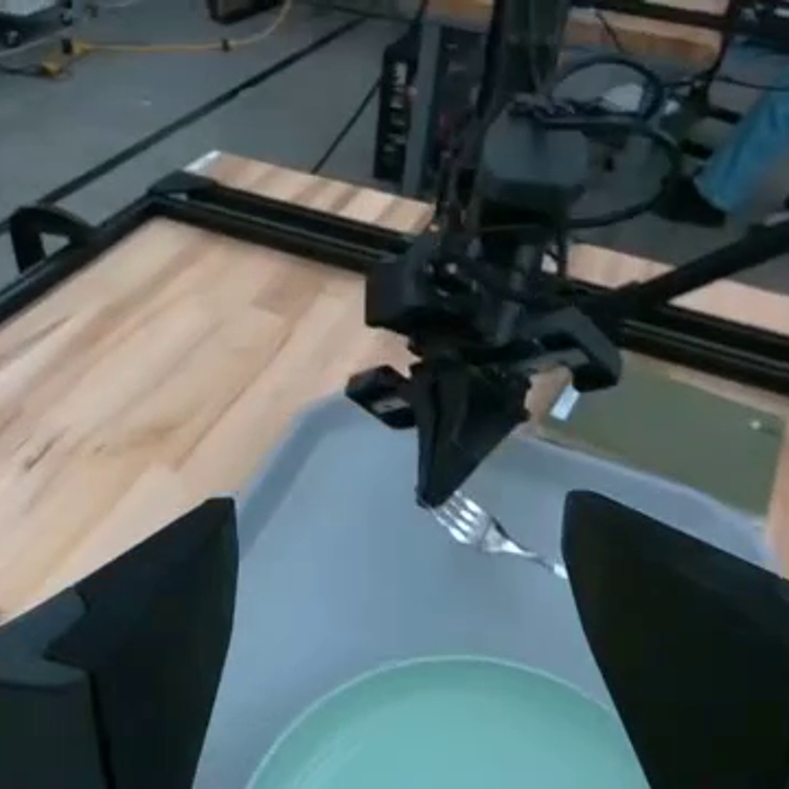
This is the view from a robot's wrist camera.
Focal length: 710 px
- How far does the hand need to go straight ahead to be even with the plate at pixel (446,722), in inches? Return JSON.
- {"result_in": 8.5}
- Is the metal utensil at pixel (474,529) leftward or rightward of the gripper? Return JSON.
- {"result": "right"}
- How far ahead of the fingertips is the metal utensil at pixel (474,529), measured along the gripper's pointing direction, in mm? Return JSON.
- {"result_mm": 319}
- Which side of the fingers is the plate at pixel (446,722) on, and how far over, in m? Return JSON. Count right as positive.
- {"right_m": 0.052}
